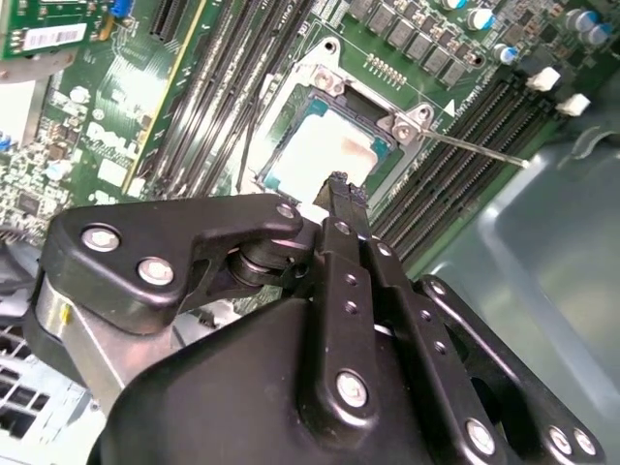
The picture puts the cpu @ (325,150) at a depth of 0.192 metres.
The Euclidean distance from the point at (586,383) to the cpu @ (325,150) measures 0.140 metres.
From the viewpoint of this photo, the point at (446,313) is 0.110 metres away.
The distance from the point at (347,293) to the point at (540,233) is 0.137 metres.
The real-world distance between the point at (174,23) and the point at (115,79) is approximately 0.042 metres.
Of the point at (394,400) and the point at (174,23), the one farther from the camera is the point at (174,23).
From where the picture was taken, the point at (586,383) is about 0.128 metres away.
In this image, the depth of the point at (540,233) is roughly 0.179 metres.
